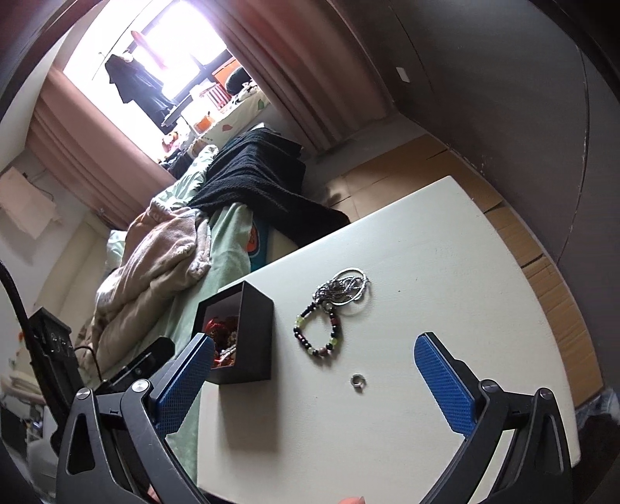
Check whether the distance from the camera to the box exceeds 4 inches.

Yes

